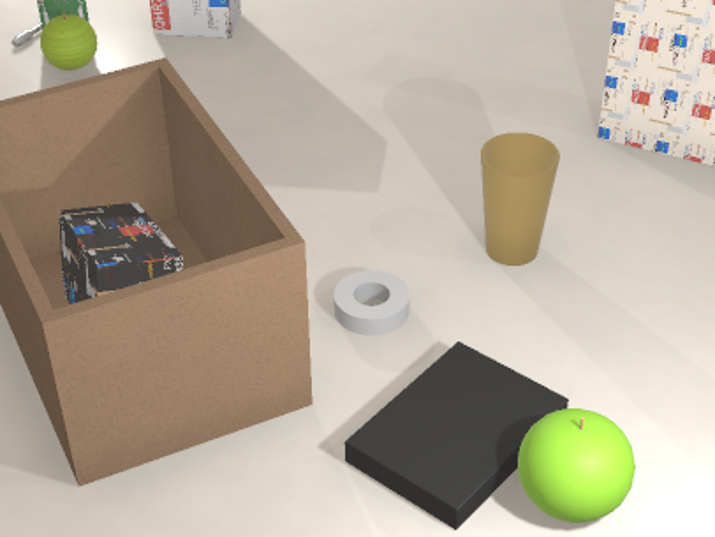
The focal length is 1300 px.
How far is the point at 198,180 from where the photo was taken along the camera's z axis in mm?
1146

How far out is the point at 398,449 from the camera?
99.4 centimetres

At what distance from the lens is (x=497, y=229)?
3.862 ft

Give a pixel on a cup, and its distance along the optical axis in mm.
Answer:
(516, 194), 1140 mm

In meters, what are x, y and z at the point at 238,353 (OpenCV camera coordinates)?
(-0.091, 0.065, 0.993)

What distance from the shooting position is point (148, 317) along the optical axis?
93.1cm

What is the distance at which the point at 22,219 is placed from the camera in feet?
3.874

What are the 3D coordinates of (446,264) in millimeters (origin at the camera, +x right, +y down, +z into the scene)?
(81, -3, 1203)

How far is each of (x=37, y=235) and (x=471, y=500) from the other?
49.2 centimetres

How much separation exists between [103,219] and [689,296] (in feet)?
1.691

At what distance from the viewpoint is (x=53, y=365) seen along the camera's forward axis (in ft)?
3.005

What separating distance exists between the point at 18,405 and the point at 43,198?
21.1cm

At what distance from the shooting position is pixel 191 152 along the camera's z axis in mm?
1139

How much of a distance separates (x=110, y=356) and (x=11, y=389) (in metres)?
0.188

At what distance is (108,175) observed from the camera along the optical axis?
1.197m
